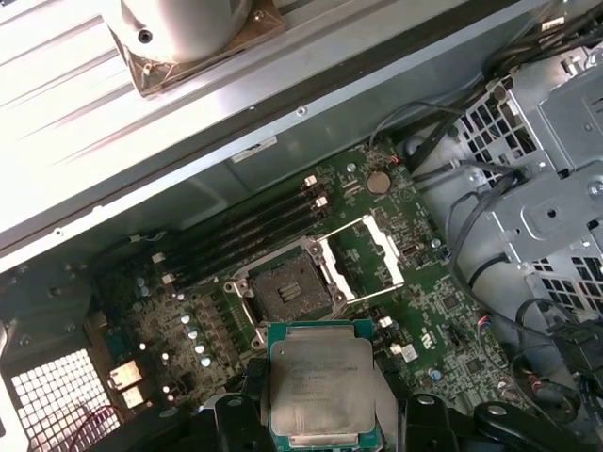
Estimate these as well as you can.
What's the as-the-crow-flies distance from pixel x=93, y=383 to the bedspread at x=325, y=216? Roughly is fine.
Can't see any bedspread.
Quick one: depth of pixel x=415, y=62? Roughly is fine.
7 in.
Find any cpu cover. Give the pixel, then the depth in inches.
x=372, y=253, 13 in
distance camera pixel x=81, y=433
Roughly is fine.
10 in.
